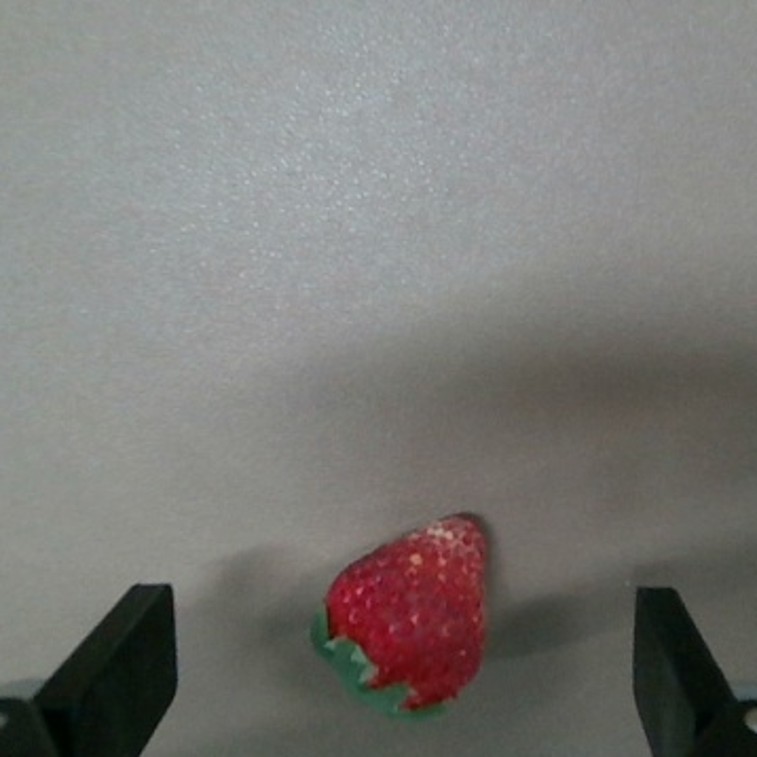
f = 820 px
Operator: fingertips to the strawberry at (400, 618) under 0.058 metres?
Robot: yes
